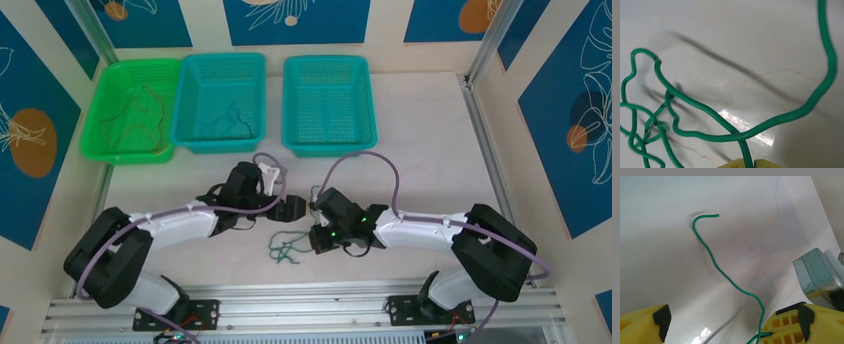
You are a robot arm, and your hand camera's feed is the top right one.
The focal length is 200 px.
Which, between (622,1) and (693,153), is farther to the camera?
(622,1)

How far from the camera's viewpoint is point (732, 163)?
0.274ft

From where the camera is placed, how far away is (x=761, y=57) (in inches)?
4.25

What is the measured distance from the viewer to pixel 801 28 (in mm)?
97

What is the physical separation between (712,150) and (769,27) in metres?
0.081

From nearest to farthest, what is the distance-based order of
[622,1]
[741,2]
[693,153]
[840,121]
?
1. [840,121]
2. [741,2]
3. [693,153]
4. [622,1]

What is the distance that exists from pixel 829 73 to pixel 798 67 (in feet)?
0.049

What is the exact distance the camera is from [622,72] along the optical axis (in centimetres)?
16.8

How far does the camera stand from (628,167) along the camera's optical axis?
170mm

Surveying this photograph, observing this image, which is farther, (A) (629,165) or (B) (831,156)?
(A) (629,165)

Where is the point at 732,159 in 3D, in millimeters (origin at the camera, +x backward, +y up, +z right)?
(-119, -46, 0)

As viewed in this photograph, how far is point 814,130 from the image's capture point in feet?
0.310

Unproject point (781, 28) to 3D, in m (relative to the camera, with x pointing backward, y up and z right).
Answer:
(-0.102, 0.028, 0.026)

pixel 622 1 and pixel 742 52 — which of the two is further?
pixel 622 1

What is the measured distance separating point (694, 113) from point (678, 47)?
0.045 meters

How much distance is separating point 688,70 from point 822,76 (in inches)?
3.24

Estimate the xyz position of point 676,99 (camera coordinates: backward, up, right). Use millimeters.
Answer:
(-140, -11, -37)

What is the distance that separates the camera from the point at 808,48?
0.313 ft

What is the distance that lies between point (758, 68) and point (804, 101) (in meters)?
0.030

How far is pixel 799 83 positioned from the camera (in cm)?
9.8

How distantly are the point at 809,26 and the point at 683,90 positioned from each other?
87mm

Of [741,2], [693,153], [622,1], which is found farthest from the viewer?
[622,1]

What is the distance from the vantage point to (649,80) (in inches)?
6.00
